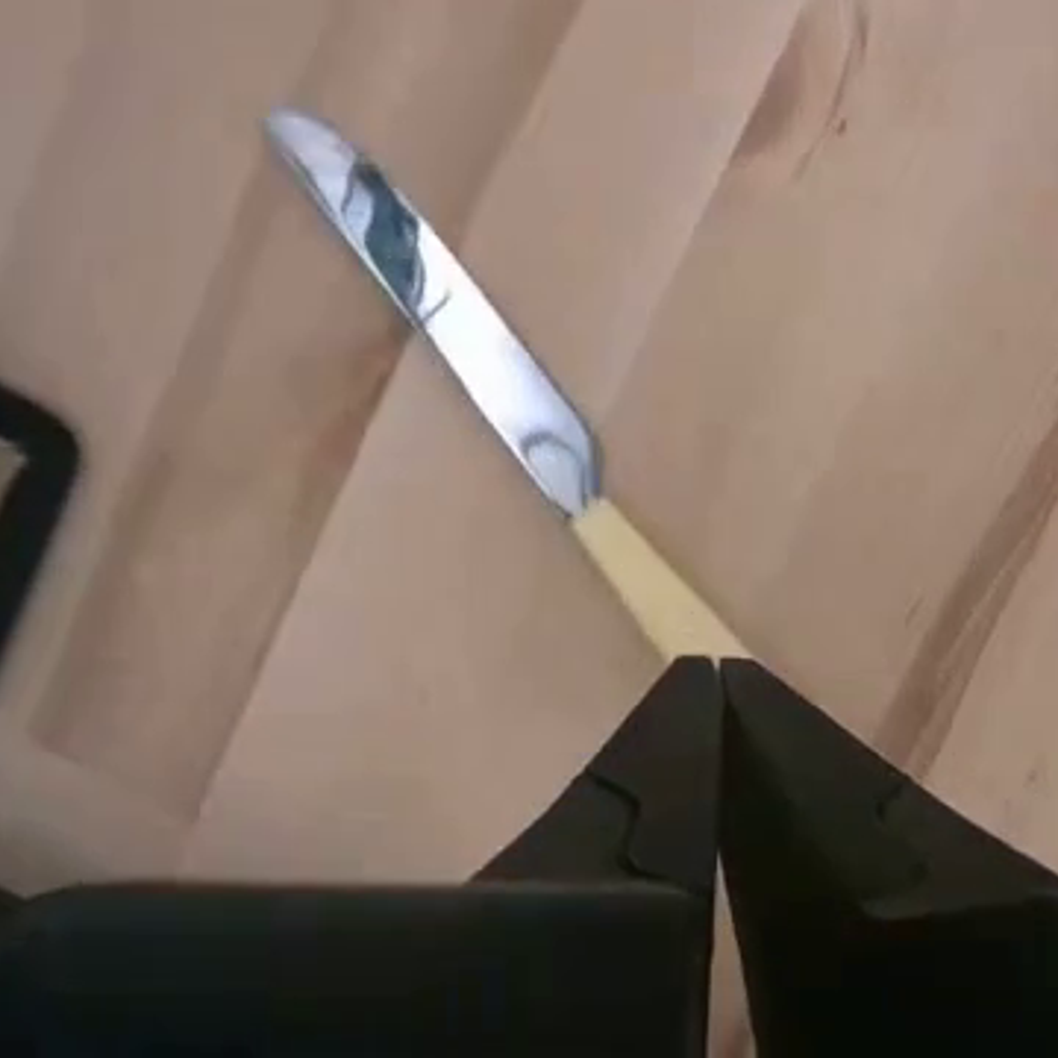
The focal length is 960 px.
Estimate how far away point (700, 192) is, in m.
0.200
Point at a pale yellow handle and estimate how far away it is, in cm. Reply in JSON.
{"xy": [683, 627], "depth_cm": 20.8}
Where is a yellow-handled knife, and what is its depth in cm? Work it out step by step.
Location: (415, 265)
Opposite edges: (479, 408), (537, 363)
Size in the image = sqrt((537 - 479)^2 + (408 - 363)^2) = 73 px
Physical size ≈ 1.6 cm
Depth = focal length * physical size / size in the image = 960 * 1.6 / 73 = 21.0 cm
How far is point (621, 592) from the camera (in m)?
0.208
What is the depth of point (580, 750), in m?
0.213
